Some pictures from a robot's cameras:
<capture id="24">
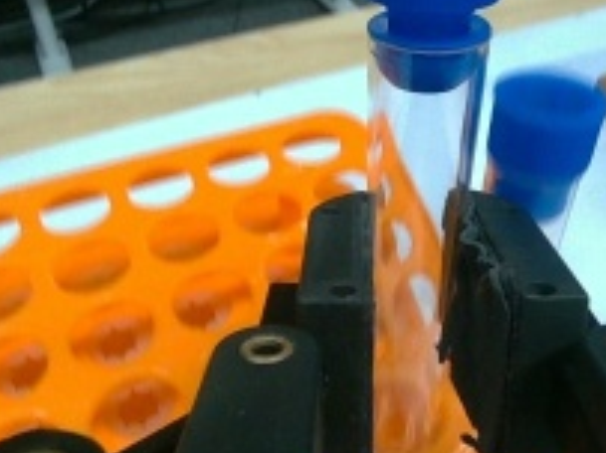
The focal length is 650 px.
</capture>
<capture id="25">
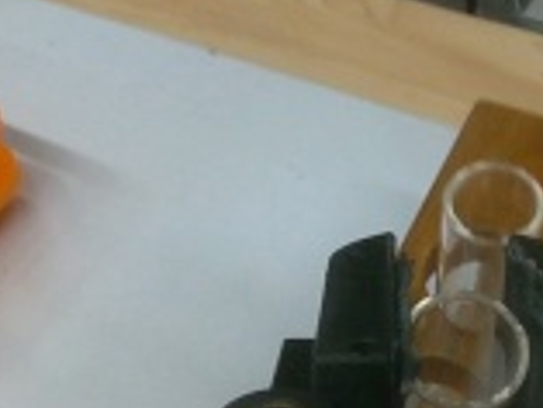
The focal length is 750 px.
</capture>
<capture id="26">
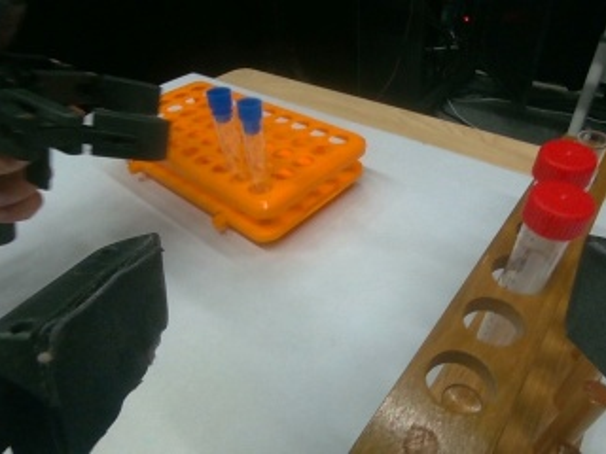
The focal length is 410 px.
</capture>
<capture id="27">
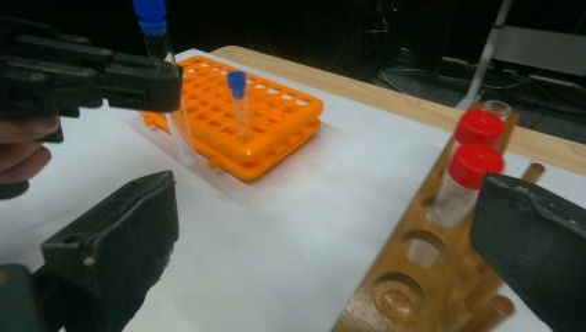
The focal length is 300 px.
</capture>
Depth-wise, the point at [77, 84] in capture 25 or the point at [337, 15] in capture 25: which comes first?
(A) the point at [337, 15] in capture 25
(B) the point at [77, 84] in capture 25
(B) the point at [77, 84] in capture 25

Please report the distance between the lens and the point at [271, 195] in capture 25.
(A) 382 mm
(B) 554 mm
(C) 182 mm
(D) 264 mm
(D) 264 mm

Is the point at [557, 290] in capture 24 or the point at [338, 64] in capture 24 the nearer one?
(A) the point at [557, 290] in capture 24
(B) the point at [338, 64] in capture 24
(A) the point at [557, 290] in capture 24

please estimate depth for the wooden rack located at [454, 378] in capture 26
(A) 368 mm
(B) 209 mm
(B) 209 mm

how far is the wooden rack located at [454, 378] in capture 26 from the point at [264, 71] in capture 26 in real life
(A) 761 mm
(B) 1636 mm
(B) 1636 mm

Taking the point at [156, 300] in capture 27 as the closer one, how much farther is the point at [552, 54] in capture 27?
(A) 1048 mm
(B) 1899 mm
(A) 1048 mm

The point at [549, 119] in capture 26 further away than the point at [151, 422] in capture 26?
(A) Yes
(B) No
(A) Yes

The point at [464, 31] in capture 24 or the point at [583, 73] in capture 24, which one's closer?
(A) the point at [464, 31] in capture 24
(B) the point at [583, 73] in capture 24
(A) the point at [464, 31] in capture 24

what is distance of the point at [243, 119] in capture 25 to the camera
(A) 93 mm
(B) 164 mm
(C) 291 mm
(C) 291 mm

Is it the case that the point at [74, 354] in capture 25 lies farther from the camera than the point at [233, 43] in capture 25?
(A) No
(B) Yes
(A) No

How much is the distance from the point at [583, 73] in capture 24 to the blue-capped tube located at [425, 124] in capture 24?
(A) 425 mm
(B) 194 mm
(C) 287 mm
(C) 287 mm

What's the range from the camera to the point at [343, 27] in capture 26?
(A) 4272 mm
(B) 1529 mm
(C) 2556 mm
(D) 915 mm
(B) 1529 mm

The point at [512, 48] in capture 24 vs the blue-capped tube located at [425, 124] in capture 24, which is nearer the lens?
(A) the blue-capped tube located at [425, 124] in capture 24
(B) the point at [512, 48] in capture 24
(A) the blue-capped tube located at [425, 124] in capture 24

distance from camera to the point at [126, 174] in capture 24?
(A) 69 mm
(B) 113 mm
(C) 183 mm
(C) 183 mm

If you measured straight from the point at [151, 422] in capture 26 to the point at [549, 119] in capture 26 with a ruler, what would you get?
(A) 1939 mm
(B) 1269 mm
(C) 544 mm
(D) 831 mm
(A) 1939 mm

